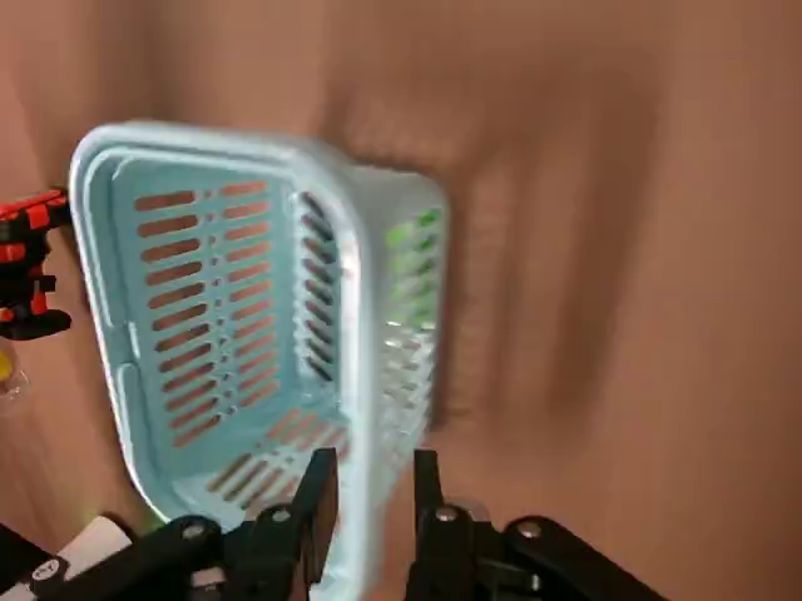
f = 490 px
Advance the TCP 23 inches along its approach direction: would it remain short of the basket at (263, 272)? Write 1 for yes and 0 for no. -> 0
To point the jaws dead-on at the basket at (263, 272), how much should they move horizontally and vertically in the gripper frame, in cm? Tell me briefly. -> It's 12.4 centimeters to the left and 4.8 centimeters up.
